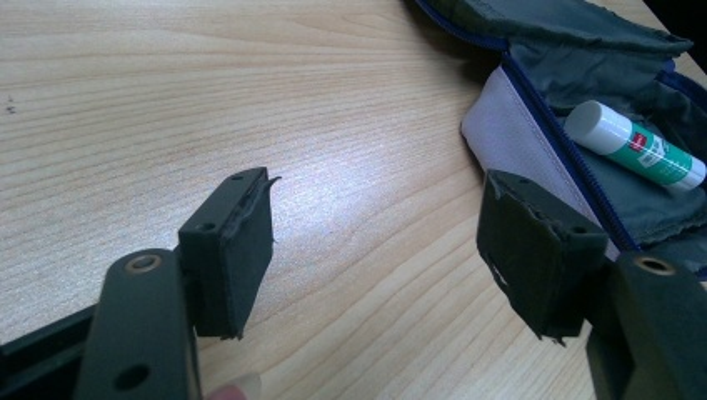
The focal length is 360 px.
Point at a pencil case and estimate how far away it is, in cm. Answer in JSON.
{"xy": [581, 55], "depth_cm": 21.8}
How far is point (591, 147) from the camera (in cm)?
21.7
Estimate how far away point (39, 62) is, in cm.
12.2
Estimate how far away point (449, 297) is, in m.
0.149
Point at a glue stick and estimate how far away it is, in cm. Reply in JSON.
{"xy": [604, 132], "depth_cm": 20.9}
